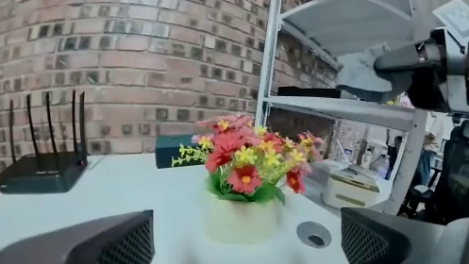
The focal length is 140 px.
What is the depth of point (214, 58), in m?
0.508
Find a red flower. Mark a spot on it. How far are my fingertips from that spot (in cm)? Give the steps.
Where the fingertips would meet: at (264, 210), depth ~ 11.0 cm
Red flower: at (245, 179), depth ~ 14.3 cm
Ahead = object depth - fingertip depth = 14.3 - 11.0 = 3.3 cm
Right of the fingertips ~ -1.7 cm
Down from the fingertips ~ -1.8 cm
Straight-line distance = sqrt(ahead**2 + right**2 + down**2) = sqrt(3.3**2 + (-1.7)**2 + (-1.8)**2) = 4.1 cm
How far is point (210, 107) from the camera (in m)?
0.559
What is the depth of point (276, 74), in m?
0.702
